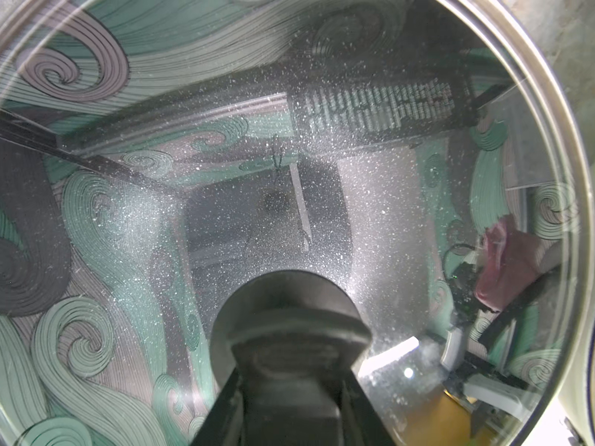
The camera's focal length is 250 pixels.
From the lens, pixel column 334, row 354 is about 7.6 centimetres away.
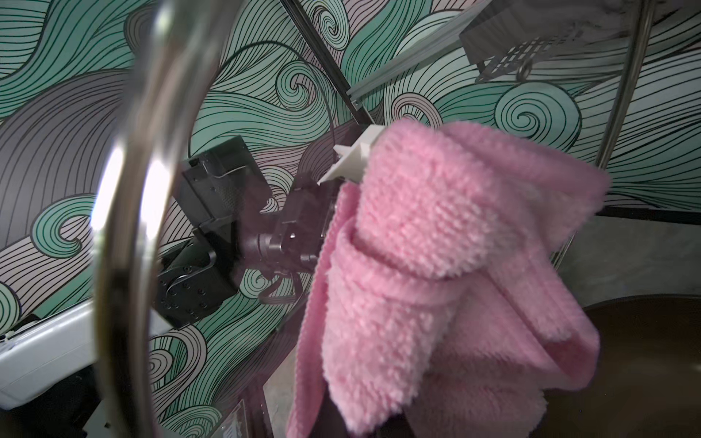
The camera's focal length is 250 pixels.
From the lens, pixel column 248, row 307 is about 71.4 centimetres away.
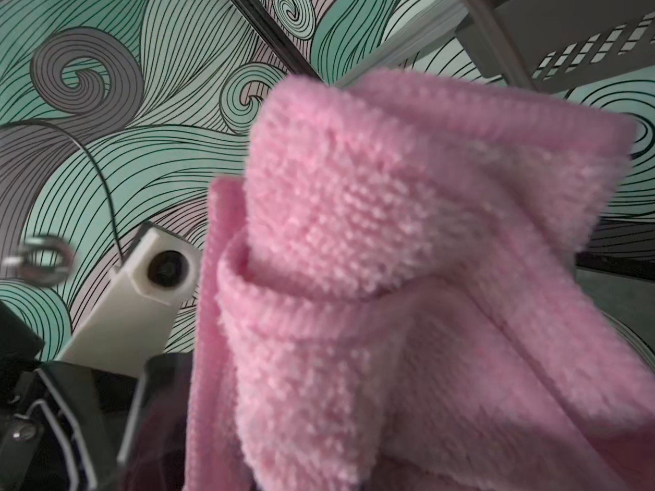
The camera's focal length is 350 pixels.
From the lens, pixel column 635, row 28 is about 18.4 centimetres away.
